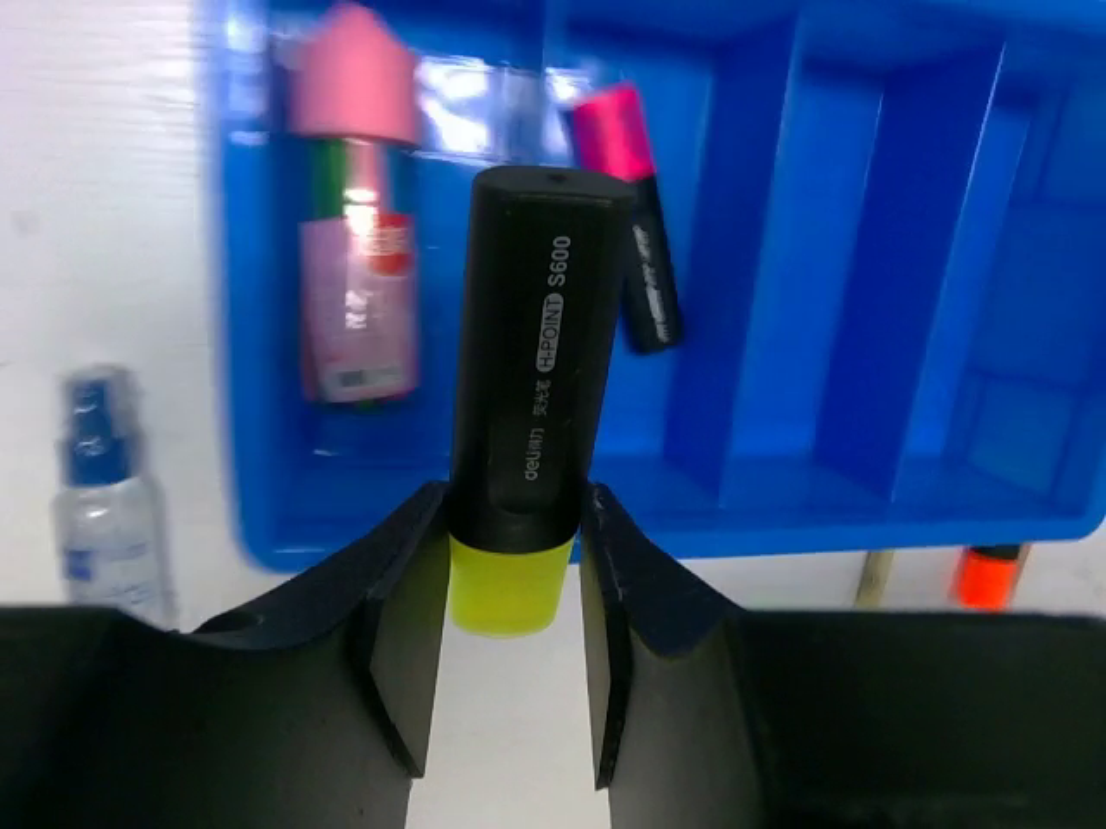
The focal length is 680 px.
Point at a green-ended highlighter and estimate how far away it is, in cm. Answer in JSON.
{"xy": [546, 225], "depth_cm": 10.1}
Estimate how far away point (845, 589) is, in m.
0.377
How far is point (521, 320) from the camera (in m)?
0.109
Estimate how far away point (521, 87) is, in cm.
25.5
